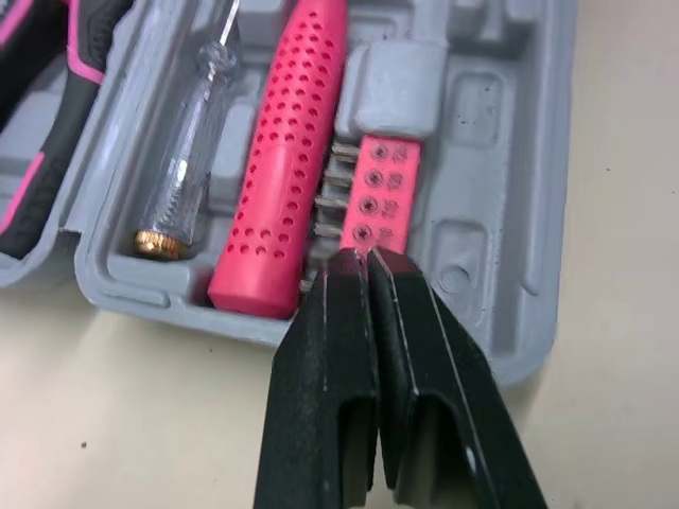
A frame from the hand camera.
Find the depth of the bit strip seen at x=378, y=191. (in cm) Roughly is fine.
11 cm.

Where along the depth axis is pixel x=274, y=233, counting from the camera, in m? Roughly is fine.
0.11 m.

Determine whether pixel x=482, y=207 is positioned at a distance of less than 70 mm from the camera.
No.

